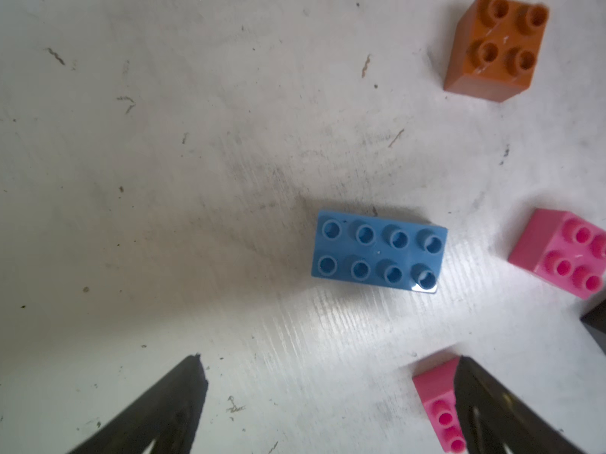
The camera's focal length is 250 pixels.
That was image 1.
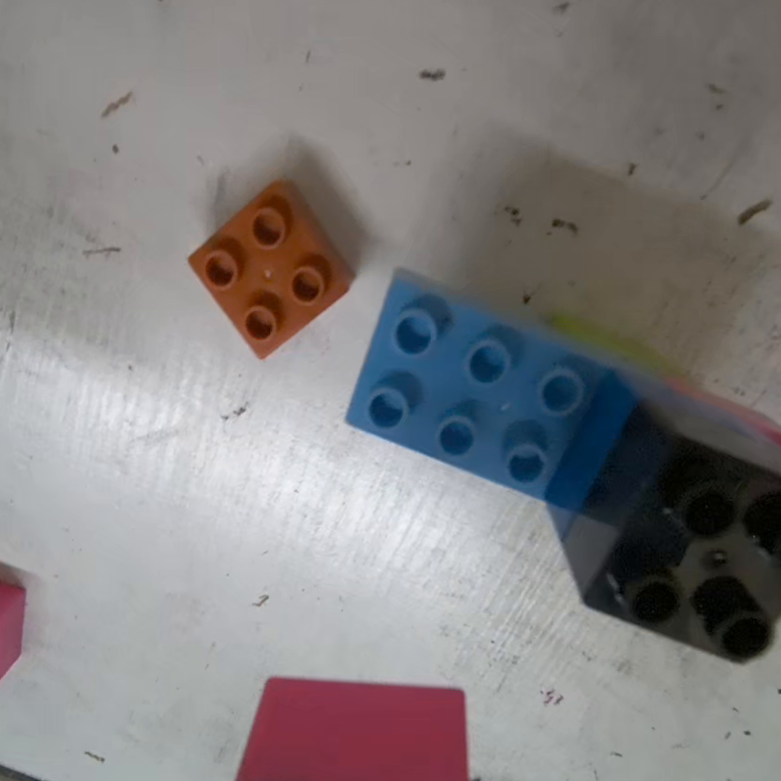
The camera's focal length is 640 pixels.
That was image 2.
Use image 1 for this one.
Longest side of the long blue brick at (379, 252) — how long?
about 0.063m
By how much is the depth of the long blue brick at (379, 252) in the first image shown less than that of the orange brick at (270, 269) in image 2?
0.044m
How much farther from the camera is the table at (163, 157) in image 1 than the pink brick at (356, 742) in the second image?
0.047m
